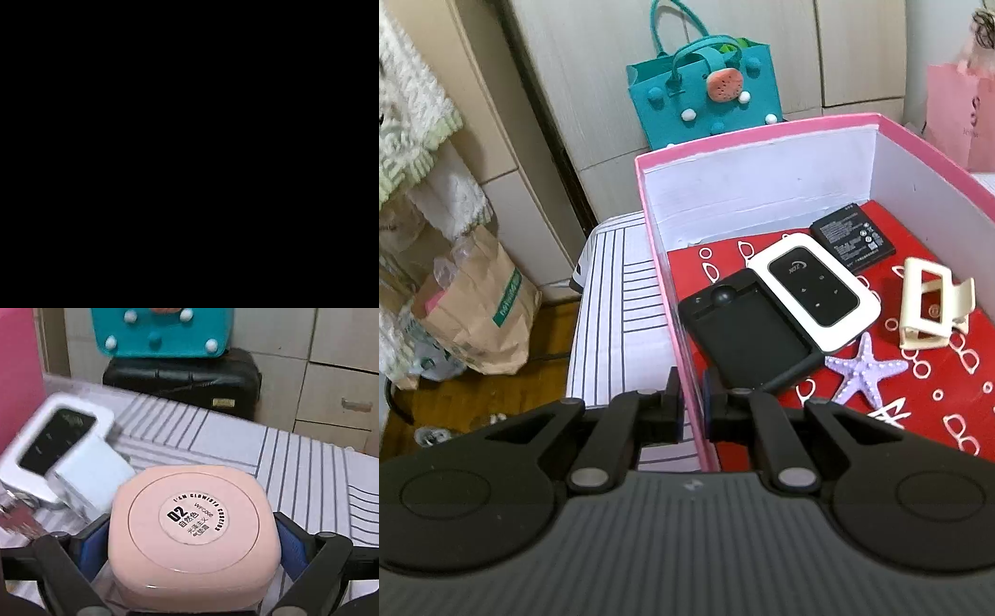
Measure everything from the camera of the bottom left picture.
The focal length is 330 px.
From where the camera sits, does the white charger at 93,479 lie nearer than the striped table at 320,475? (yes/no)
yes
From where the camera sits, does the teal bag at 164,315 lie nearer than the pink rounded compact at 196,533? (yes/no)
no
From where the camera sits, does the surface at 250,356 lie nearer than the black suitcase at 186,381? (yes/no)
no
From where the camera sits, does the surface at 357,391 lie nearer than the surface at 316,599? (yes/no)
no
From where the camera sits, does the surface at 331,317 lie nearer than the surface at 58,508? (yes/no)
no
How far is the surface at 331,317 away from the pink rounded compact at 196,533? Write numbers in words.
eighty-three centimetres
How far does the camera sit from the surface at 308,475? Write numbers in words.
twenty-four centimetres
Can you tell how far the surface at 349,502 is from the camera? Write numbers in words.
twenty-two centimetres
